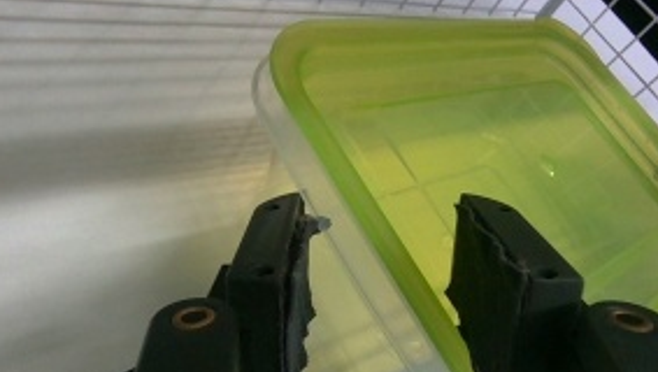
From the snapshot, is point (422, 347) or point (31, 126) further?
point (31, 126)

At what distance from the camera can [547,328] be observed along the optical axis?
0.072 meters

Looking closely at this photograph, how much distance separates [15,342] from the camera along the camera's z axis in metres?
0.106

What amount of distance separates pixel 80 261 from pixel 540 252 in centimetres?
10.3

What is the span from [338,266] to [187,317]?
0.087 m

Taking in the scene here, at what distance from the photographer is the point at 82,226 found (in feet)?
0.416

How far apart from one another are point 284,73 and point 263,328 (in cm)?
5.5

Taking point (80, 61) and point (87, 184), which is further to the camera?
point (80, 61)

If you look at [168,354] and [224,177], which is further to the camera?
[224,177]

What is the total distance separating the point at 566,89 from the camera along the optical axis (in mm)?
225

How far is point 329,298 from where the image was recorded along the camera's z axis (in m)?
0.146

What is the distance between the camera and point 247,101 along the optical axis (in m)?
0.177

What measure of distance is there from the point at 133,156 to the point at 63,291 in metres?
0.044

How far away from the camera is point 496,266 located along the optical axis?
81mm

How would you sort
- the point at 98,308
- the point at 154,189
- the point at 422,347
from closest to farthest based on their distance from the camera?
the point at 422,347 < the point at 98,308 < the point at 154,189

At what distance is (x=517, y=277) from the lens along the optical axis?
0.073m

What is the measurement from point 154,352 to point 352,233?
0.146ft

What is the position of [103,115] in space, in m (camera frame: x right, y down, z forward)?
(-0.066, -0.020, 0.149)

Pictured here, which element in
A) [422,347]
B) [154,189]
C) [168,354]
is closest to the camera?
[168,354]

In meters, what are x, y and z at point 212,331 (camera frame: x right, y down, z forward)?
(-0.015, 0.019, 0.065)

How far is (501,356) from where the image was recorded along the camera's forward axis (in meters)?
0.077

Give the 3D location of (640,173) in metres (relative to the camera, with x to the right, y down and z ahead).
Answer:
(0.131, -0.005, 0.210)
